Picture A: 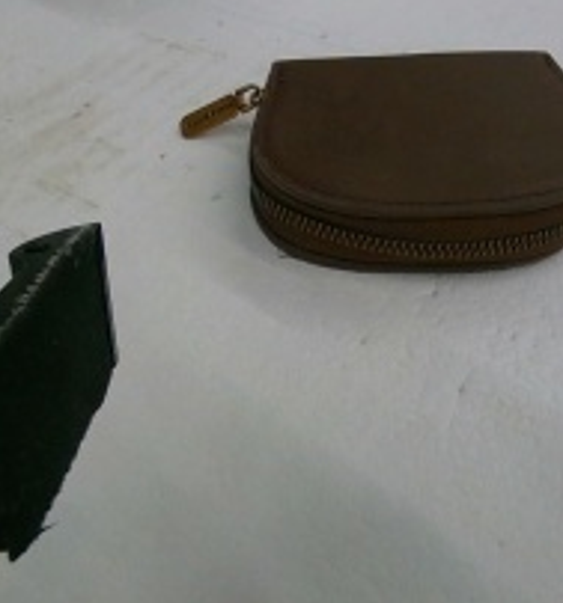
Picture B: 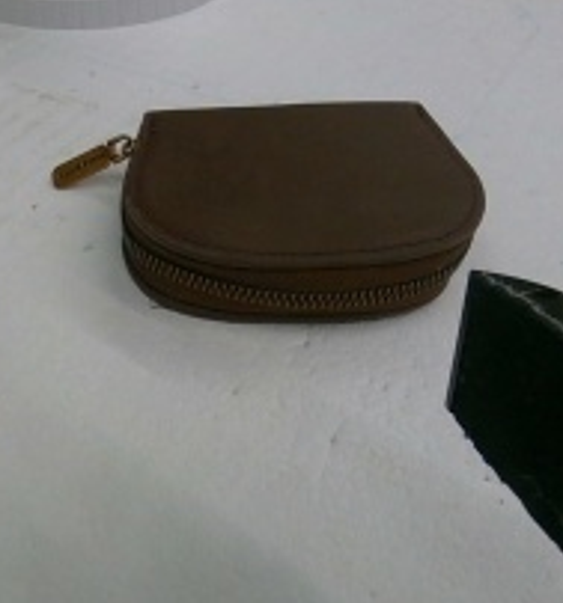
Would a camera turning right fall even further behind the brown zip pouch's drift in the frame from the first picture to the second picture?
yes
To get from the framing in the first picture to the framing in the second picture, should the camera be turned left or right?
right
